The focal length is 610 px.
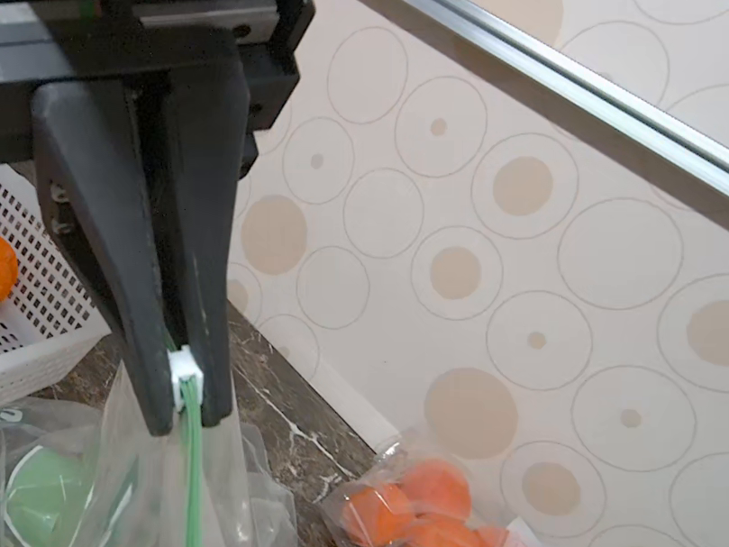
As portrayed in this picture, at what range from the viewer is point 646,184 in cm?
69.4

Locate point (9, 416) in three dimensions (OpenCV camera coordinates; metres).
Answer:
(-0.285, 0.107, 0.429)

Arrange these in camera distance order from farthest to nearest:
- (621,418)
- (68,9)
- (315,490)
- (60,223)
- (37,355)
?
(621,418) > (315,490) > (37,355) > (60,223) > (68,9)

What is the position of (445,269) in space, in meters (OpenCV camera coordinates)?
(0.085, -0.001, 0.776)

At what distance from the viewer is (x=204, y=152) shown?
144 mm

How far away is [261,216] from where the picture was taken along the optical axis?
0.867 metres

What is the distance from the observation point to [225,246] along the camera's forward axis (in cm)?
14.8

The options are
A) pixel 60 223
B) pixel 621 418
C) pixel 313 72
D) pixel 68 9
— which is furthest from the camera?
pixel 313 72

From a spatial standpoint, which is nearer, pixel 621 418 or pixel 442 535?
pixel 442 535

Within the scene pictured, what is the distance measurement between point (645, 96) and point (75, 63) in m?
0.649

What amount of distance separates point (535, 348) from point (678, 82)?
266 mm

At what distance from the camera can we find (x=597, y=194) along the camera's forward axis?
71.1cm

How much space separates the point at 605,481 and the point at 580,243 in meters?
0.237

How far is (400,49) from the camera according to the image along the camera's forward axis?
30.59 inches

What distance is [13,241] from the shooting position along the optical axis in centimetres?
53.0

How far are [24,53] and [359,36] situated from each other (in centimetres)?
70.9

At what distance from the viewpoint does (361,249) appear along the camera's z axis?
0.815 metres

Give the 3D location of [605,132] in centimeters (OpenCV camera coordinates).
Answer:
(22.2, -12.6, 70.5)

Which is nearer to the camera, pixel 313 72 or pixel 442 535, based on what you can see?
pixel 442 535

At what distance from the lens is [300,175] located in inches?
33.02

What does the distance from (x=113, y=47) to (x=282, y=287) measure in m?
0.730

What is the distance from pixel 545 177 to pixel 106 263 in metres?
0.646

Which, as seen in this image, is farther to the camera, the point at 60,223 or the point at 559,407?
the point at 559,407
